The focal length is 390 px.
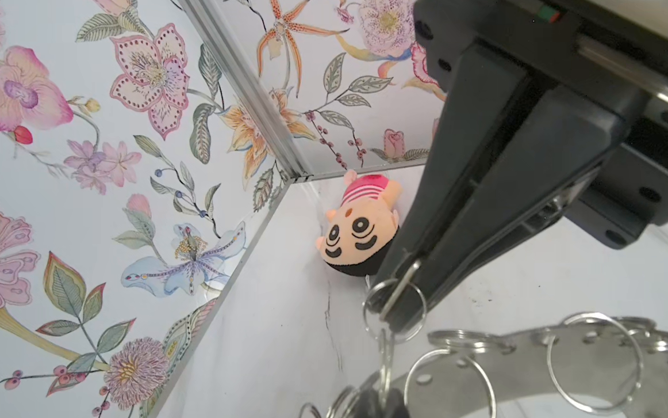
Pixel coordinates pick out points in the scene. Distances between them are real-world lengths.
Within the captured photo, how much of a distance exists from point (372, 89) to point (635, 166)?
644mm

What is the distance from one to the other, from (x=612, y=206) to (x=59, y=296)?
24.97 inches

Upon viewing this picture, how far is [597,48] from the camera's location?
9.8 cm

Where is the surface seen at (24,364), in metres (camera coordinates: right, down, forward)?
(-0.366, 0.173, 0.524)

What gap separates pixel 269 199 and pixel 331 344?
1.394 feet

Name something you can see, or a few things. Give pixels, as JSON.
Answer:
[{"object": "small ring", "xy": [369, 295]}]

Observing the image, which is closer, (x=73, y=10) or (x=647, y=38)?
(x=647, y=38)

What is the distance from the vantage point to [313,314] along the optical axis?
0.573m

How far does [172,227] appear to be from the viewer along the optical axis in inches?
27.31

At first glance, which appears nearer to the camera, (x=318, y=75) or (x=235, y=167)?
(x=318, y=75)

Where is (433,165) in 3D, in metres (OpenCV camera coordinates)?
(0.030, -0.012, 0.110)

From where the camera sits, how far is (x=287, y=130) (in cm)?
86.7

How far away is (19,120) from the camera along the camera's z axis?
0.531 metres

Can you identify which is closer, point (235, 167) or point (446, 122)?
point (446, 122)

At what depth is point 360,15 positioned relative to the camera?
0.634 metres

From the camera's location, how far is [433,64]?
0.149 m

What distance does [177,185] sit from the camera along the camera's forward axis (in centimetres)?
70.6

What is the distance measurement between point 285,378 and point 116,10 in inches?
22.30
